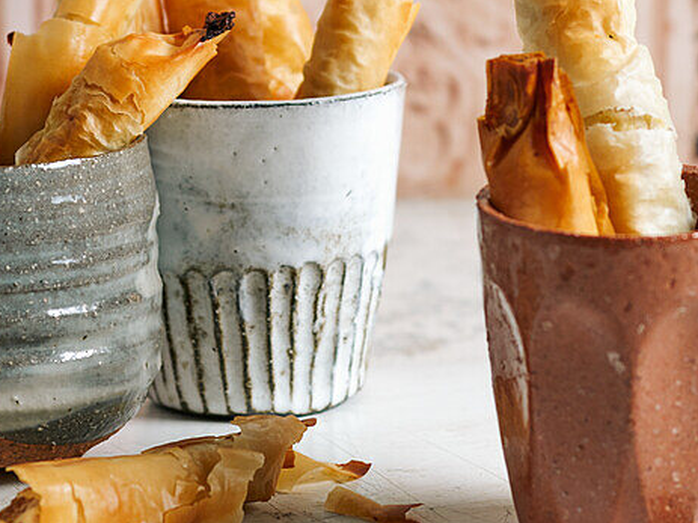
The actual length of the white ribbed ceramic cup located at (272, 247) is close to 9 cm.
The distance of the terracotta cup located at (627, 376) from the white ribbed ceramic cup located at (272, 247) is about 15 cm.
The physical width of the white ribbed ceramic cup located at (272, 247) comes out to 6 cm.
